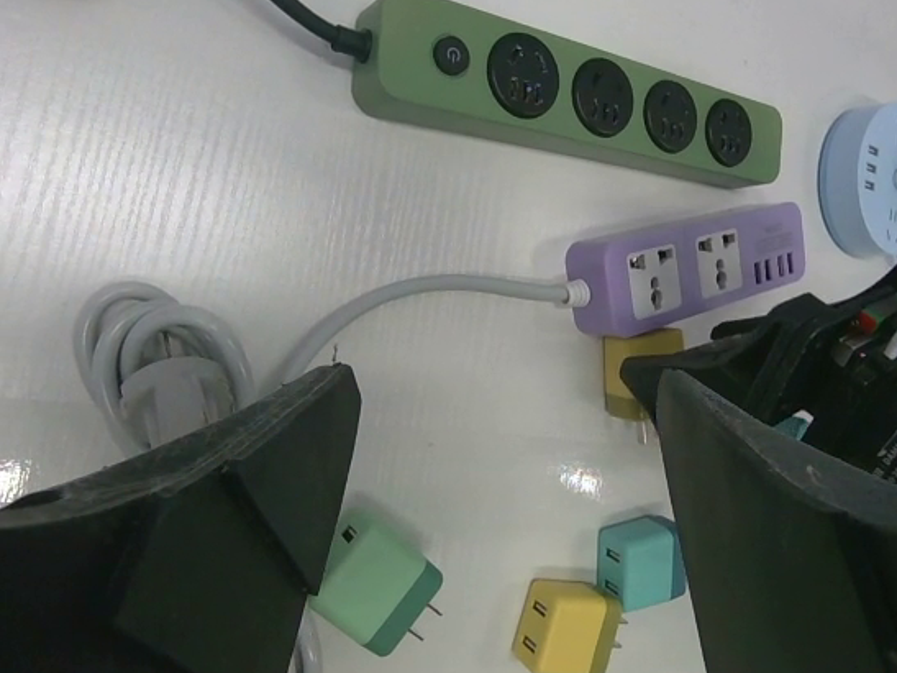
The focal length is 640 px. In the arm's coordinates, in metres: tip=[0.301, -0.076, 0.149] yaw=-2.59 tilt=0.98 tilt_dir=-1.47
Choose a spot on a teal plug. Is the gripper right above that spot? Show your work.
Teal plug: at (377, 586)
Going straight down, the gripper lands at: (333, 332)
Gap right in the picture: about 0.010 m
Gap up in the picture: about -0.102 m
Picture right, in the arm's axes = (cos(yaw), sin(yaw)) = (cos(-2.59), sin(-2.59)) = (-0.852, -0.524)
Picture up, in the arm's axes = (-sin(yaw), cos(yaw)) = (0.524, -0.852)
Move = gap right * picture right + gap up * picture up = 0.010 * (-0.852, -0.524) + (-0.102) * (0.524, -0.852) = (-0.062, 0.082) m
Target = tip + move = (0.301, -0.076) + (-0.062, 0.082) = (0.239, 0.006) m
Length of the move = sqrt((-0.062)^2 + 0.082^2) = 0.103 m
Lined up (within 0.02 m)? 0.103 >= 0.02, so no
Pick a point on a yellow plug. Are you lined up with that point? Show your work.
Yellow plug: at (568, 624)
Going straight down, the gripper lands at: (333, 332)
Gap right in the picture: about 0.107 m
Gap up in the picture: about -0.148 m
Picture right, in the arm's axes = (cos(yaw), sin(yaw)) = (cos(-2.59), sin(-2.59)) = (-0.852, -0.524)
Picture up, in the arm's axes = (-sin(yaw), cos(yaw)) = (0.524, -0.852)
Move = gap right * picture right + gap up * picture up = 0.107 * (-0.852, -0.524) + (-0.148) * (0.524, -0.852) = (-0.169, 0.070) m
Target = tip + move = (0.301, -0.076) + (-0.169, 0.070) = (0.132, -0.006) m
Length of the move = sqrt((-0.169)^2 + 0.070^2) = 0.183 m
Lined up (within 0.02 m)? 0.183 >= 0.02, so no
